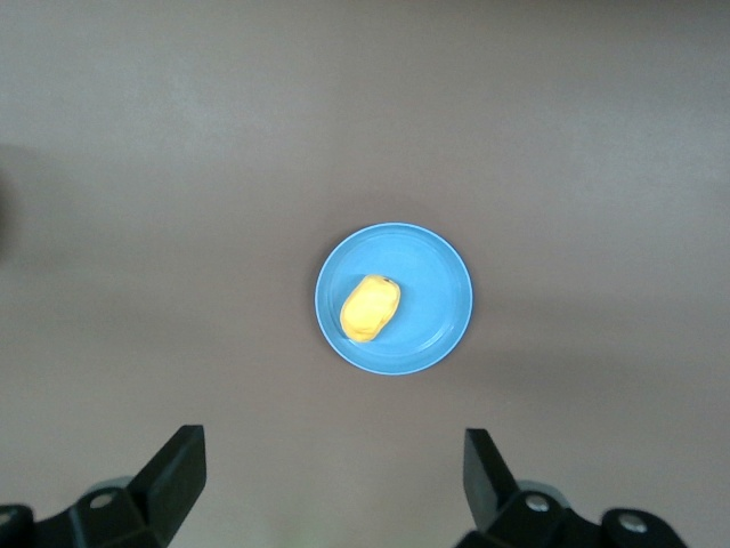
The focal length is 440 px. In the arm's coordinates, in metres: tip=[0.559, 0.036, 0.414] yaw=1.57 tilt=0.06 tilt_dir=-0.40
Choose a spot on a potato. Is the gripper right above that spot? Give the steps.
Potato: pixel (371, 305)
Spot straight below the gripper: (364, 266)
Offset right in the picture: about 0.008 m
Offset up in the picture: about -0.040 m
Picture right, in the arm's axes = (cos(yaw), sin(yaw)) = (cos(1.57), sin(1.57)) = (0.001, 1.000)
Picture up, in the arm's axes = (-sin(yaw), cos(yaw)) = (-1.000, 0.001)
Move = offset right * picture right + offset up * picture up = 0.008 * (0.001, 1.000) + (-0.040) * (-1.000, 0.001) = (0.040, 0.008) m
Goal = tip + move = (0.559, 0.036) + (0.040, 0.008) = (0.599, 0.044) m
Distance to move = sqrt(0.040^2 + 0.008^2) = 0.041 m
Lined up (within 0.02 m)? 0.041 >= 0.02, so no
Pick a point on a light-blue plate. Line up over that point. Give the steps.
Light-blue plate: pixel (402, 251)
Spot straight below the gripper: (364, 266)
Offset right in the picture: about 0.048 m
Offset up in the picture: about 0.018 m
Picture right, in the arm's axes = (cos(yaw), sin(yaw)) = (cos(1.57), sin(1.57)) = (0.001, 1.000)
Picture up, in the arm's axes = (-sin(yaw), cos(yaw)) = (-1.000, 0.001)
Move = offset right * picture right + offset up * picture up = 0.048 * (0.001, 1.000) + 0.018 * (-1.000, 0.001) = (-0.018, 0.048) m
Goal = tip + move = (0.559, 0.036) + (-0.018, 0.048) = (0.541, 0.084) m
Distance to move = sqrt((-0.018)^2 + 0.048^2) = 0.051 m
Lined up before moving (within 0.02 m)? 0.051 >= 0.02, so no
